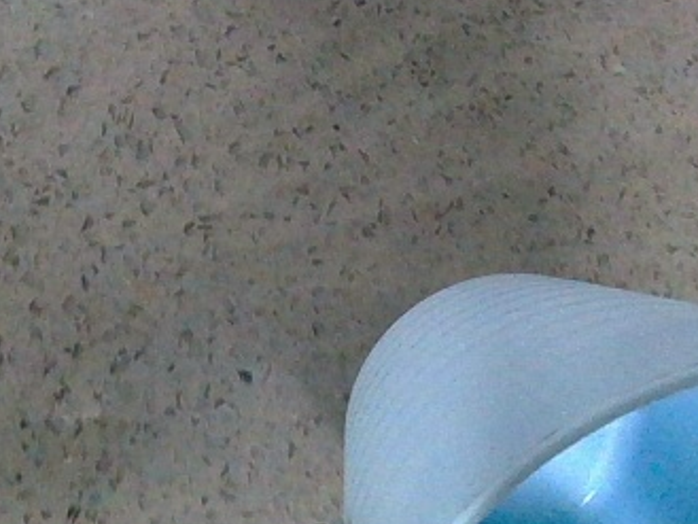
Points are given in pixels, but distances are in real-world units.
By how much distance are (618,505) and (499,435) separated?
86 mm

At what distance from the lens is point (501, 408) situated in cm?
8.4

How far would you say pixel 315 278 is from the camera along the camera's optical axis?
6.43 inches

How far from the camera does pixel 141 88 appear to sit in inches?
5.90

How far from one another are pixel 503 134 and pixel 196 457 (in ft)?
0.313

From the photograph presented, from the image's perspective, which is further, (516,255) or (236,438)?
(516,255)

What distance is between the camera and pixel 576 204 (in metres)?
0.197

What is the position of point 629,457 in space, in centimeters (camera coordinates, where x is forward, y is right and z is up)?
(15.3, 5.0, -3.5)

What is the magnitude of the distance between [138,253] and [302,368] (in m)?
0.038

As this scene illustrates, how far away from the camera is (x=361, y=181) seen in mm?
170

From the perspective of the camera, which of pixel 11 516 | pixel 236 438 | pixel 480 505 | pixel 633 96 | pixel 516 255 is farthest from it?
pixel 633 96

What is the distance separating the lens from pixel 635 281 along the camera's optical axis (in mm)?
204

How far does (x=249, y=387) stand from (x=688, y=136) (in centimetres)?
12.9

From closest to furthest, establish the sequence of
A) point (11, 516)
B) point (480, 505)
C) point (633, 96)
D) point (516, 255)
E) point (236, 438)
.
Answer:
point (480, 505)
point (11, 516)
point (236, 438)
point (516, 255)
point (633, 96)

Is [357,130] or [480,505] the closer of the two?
[480,505]

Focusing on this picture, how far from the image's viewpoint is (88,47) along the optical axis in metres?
0.146

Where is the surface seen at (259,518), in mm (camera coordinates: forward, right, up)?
(154, -17, -48)

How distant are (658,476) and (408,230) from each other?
0.066 metres

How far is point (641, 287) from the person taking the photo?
8.09 inches

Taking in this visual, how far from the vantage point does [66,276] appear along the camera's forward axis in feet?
0.461

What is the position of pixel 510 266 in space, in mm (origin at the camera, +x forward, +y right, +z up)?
(187, 35, -1)

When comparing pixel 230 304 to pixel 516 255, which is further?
pixel 516 255

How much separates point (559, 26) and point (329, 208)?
2.86 inches
